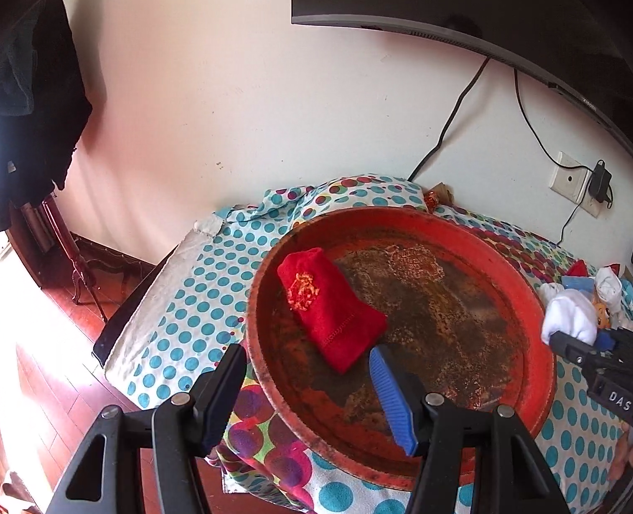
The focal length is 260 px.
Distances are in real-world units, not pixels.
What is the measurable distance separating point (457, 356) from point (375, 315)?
97mm

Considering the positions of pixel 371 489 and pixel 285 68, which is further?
pixel 285 68

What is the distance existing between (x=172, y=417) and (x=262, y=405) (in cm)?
13.1

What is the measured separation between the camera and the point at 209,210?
684 millimetres

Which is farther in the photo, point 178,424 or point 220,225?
point 220,225

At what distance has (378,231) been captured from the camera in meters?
0.34

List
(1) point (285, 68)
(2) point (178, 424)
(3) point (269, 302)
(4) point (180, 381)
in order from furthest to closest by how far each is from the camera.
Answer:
(1) point (285, 68)
(4) point (180, 381)
(3) point (269, 302)
(2) point (178, 424)

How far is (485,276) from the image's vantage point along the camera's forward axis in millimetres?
296

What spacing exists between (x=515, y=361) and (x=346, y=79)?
494 millimetres

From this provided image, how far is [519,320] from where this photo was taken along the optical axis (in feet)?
0.78

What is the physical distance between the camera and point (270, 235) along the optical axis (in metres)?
0.56

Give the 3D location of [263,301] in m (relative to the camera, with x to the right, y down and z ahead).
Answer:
(-0.046, 0.039, 0.219)

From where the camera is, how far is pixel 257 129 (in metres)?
0.49

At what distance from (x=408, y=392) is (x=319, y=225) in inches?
9.53

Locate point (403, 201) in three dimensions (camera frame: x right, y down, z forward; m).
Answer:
(0.138, -0.089, 0.386)

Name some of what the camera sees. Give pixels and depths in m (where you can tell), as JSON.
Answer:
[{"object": "folded red sock", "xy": [332, 312], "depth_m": 0.190}, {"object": "big round red tray", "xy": [547, 366]}]

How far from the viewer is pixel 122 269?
106.5 centimetres

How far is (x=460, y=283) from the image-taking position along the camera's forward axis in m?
0.28
